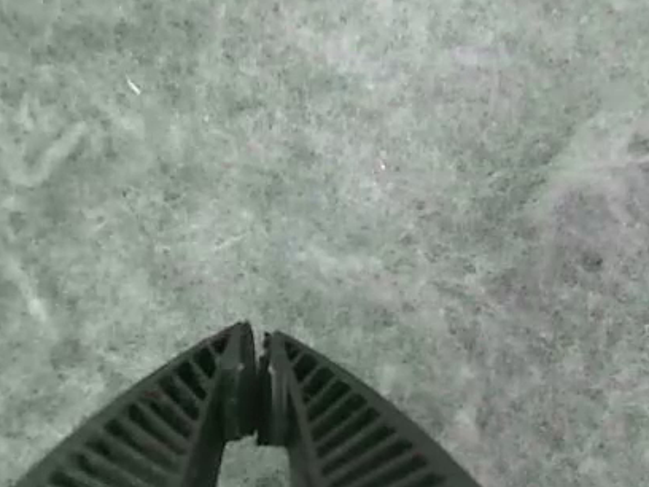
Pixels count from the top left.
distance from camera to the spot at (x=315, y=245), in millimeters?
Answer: 145
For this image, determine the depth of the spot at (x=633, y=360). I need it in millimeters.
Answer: 155
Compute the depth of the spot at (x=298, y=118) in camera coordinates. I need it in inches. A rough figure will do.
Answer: 6
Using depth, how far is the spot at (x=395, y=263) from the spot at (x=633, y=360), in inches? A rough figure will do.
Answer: 2
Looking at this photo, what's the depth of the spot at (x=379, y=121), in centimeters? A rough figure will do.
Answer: 15
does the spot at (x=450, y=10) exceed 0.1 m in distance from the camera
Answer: Yes.
